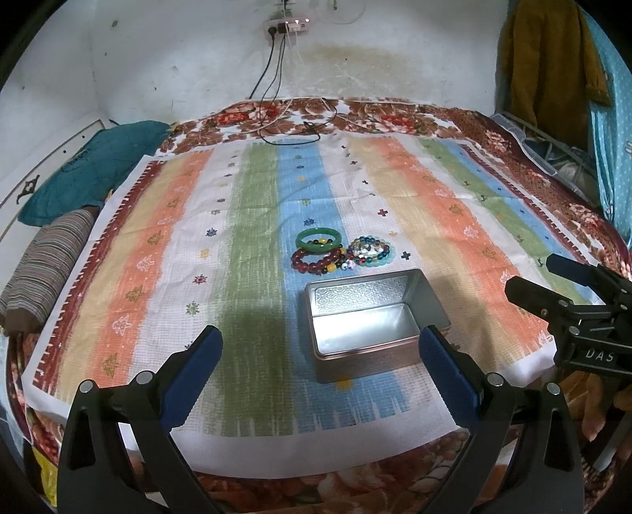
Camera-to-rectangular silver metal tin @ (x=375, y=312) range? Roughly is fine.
31 cm

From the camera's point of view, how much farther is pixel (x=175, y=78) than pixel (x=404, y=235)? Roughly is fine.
28 cm

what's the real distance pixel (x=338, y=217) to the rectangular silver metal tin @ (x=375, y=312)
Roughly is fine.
21 cm

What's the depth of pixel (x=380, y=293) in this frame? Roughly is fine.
30 cm

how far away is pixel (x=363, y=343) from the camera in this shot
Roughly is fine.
28 cm

